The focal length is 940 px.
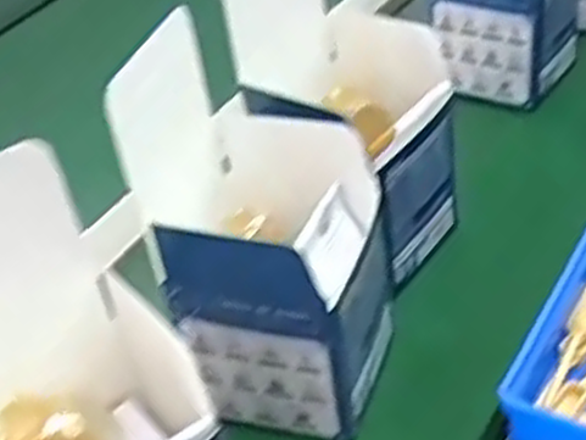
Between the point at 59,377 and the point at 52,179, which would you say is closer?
the point at 52,179

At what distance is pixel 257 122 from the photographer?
0.441 metres

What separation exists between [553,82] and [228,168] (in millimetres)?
289

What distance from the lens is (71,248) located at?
36.0cm

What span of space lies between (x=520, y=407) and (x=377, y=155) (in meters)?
0.144

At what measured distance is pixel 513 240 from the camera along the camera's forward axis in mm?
563

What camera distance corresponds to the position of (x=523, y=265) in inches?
21.39

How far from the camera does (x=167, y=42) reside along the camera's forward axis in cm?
40.8

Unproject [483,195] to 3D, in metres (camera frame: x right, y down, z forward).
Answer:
(0.121, -0.015, 0.594)

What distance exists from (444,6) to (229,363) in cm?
31.3

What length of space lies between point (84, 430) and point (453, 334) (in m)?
0.223

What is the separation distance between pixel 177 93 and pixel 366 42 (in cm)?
14.2

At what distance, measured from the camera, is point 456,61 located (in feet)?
2.118

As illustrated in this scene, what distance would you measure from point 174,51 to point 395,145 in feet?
0.401

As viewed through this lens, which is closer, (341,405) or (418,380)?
(341,405)

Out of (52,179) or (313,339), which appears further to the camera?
(313,339)

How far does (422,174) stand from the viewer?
497 millimetres

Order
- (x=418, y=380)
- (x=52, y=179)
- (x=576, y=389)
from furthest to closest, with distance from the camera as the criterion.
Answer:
(x=418, y=380)
(x=576, y=389)
(x=52, y=179)

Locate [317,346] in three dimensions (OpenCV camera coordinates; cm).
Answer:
(1.0, 5.4, 40.1)

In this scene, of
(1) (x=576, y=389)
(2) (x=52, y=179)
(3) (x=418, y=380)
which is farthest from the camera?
(3) (x=418, y=380)

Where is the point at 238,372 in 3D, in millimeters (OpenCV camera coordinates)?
(-25, 70, 433)

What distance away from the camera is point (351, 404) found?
1.418ft

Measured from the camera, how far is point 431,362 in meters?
0.494
